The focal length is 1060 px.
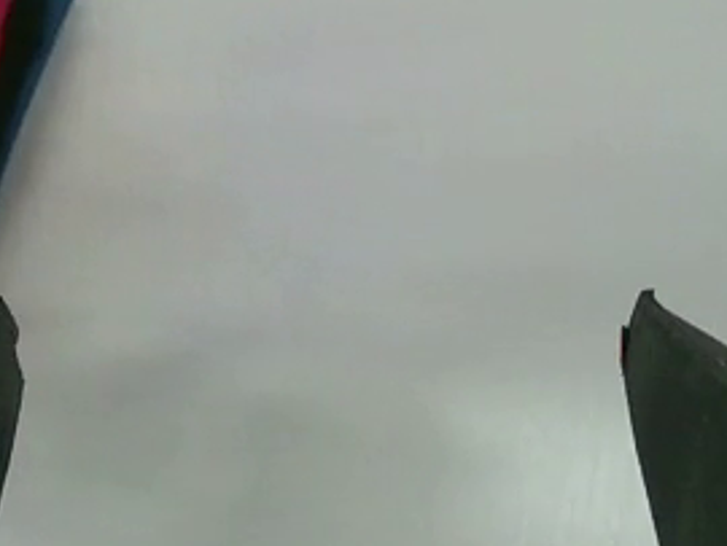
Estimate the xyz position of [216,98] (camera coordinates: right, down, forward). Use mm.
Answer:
(-70, -84, 499)

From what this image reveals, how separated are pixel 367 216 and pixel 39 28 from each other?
0.243 metres

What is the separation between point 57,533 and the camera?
45.7cm

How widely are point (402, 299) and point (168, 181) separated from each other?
15.2cm

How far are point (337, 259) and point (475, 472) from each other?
0.352ft

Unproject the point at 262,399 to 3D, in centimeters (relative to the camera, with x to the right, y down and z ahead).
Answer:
(-4.0, 4.9, 42.2)

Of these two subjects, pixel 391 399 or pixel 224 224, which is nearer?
pixel 391 399

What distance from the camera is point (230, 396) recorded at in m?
0.433

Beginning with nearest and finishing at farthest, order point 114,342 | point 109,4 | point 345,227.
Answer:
point 345,227
point 114,342
point 109,4

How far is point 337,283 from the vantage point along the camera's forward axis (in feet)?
1.383

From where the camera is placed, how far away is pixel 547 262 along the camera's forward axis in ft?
1.230

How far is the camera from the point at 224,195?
1.552ft

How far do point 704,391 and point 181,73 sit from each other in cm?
43.3

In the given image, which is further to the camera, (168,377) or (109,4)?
(109,4)

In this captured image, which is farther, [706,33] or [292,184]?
[292,184]

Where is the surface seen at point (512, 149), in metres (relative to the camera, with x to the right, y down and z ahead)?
(0.057, -0.047, 0.399)

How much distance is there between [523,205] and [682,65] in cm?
7.5

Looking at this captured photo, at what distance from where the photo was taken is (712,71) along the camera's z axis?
36.4cm

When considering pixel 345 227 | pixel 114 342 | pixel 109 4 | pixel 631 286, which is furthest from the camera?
pixel 109 4

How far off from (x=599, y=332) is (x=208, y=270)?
0.183m

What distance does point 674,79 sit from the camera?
1.219 ft

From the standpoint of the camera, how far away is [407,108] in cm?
43.3

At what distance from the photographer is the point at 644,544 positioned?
32.5 cm
